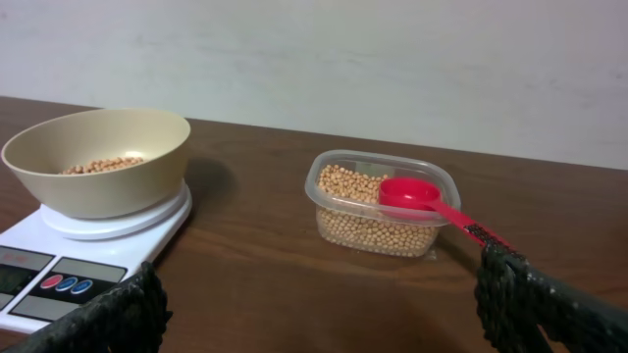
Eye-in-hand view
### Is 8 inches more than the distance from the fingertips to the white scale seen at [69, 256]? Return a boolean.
false

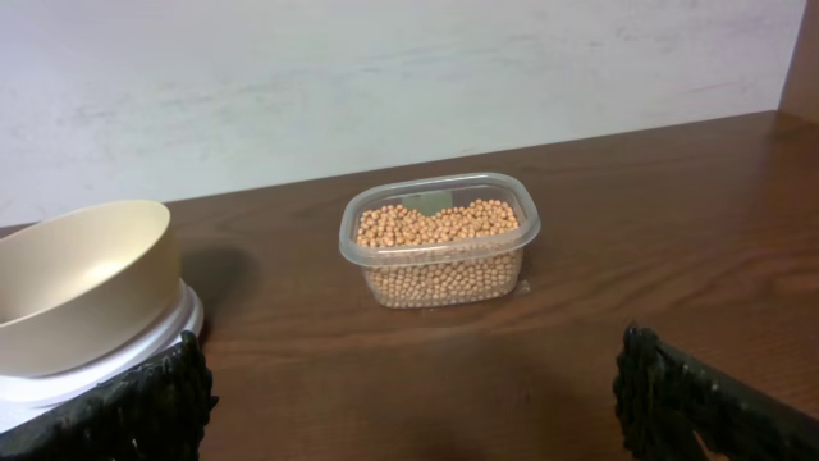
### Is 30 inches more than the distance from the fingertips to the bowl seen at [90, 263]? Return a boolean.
true

